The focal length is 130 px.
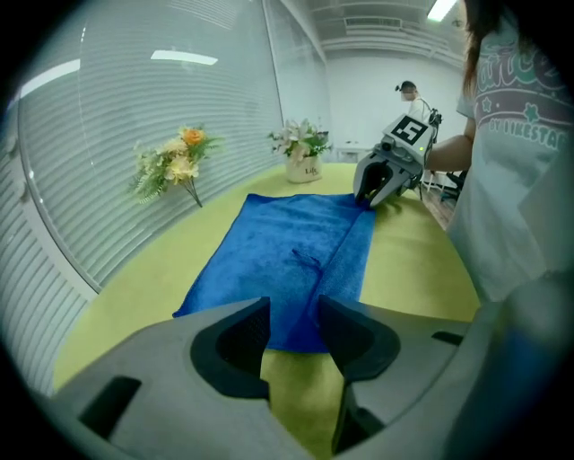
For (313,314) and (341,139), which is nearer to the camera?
(313,314)

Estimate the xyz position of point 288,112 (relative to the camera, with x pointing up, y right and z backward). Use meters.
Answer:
(0.816, -0.022, -0.771)

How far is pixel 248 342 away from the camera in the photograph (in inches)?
2.48

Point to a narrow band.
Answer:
(345, 260)

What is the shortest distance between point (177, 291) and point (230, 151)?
0.506 metres

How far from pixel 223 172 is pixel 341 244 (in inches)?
18.94

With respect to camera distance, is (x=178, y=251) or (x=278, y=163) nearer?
(x=178, y=251)

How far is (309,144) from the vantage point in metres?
0.338

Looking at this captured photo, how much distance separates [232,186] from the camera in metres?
0.498

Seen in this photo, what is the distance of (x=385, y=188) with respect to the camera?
206 mm

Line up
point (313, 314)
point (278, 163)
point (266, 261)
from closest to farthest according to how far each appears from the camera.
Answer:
point (313, 314), point (266, 261), point (278, 163)

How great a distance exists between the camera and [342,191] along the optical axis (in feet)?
1.068

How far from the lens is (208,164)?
0.390 m

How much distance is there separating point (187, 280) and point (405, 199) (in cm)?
44.9

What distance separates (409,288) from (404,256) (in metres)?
0.049

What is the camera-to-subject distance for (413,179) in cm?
19.9

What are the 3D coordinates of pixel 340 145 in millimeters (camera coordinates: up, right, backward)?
(1486, 856, -2076)

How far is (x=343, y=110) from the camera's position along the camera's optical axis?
6.028ft
